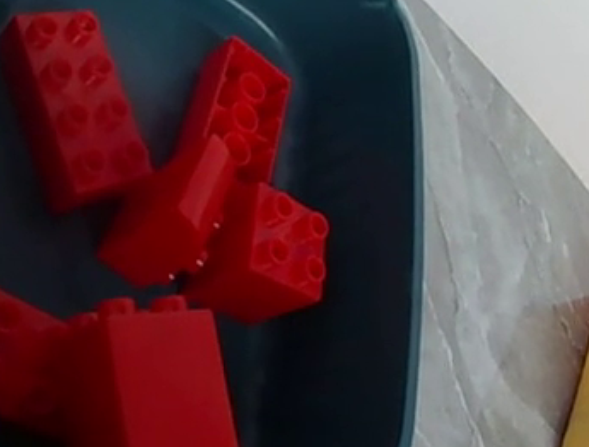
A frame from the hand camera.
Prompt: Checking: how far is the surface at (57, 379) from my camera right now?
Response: Around 0.176 meters.

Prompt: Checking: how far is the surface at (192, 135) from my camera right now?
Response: Around 0.256 meters.

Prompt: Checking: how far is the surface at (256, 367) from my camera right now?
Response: Around 0.255 meters.

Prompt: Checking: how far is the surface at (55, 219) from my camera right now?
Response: Around 0.221 meters.

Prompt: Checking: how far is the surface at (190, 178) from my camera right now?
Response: Around 0.206 meters.

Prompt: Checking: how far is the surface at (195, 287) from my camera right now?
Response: Around 0.240 meters.

